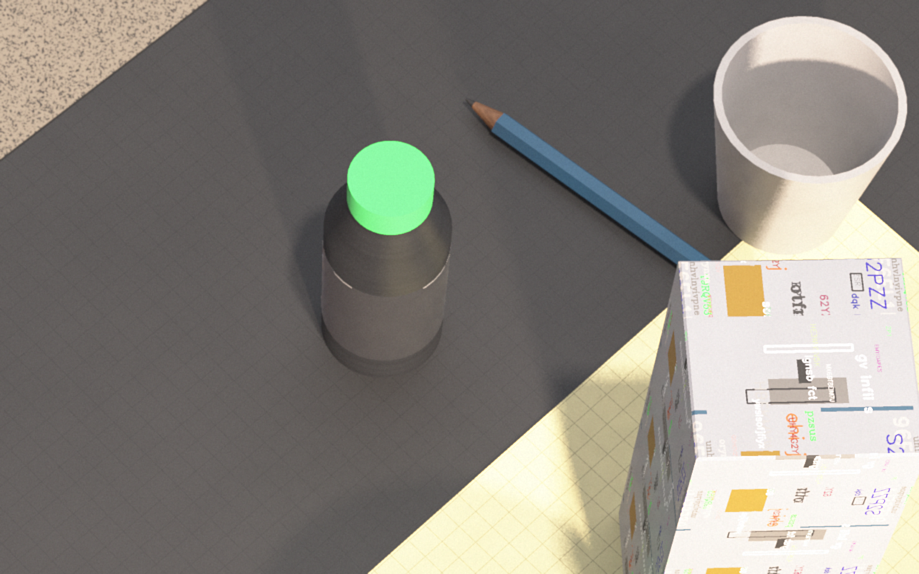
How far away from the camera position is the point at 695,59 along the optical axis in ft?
4.147

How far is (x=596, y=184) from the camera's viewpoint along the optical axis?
1224 millimetres

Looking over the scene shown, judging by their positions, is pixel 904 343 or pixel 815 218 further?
pixel 815 218

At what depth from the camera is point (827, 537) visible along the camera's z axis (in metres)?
1.023

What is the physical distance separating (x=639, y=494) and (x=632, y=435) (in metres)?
0.081

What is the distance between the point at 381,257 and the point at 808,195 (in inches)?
6.43

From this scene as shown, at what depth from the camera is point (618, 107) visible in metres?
1.252

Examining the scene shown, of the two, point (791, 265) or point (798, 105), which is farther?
point (798, 105)

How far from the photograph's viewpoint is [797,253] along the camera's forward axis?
1.224 metres

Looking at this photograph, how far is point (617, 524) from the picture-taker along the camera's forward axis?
116.9 centimetres

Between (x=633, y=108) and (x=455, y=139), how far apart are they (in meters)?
0.072

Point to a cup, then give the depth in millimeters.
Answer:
(801, 126), 1232 millimeters

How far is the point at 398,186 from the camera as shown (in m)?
1.103

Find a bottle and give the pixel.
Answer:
(385, 262)

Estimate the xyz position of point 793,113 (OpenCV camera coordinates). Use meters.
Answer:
(0.128, -0.067, 1.227)

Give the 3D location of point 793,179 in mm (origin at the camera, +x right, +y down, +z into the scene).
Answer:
(121, -39, 1153)

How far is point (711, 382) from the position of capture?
0.976 m

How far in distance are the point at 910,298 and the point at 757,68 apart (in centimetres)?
10.7
